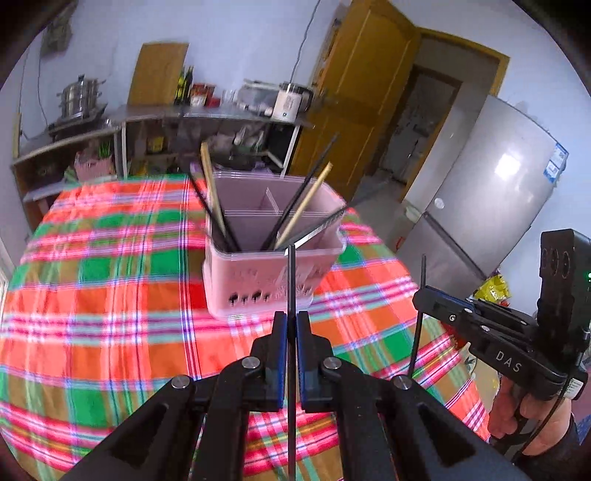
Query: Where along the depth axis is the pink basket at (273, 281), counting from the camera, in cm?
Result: The depth is 24.8 cm.
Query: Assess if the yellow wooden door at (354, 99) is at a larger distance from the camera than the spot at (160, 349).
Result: yes
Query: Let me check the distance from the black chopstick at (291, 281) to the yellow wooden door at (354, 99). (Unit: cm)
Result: Close to 173.6 cm.
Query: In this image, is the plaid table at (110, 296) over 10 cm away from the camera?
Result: yes
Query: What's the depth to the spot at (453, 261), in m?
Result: Its depth is about 0.926 m.
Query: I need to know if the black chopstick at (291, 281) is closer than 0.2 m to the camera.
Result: yes
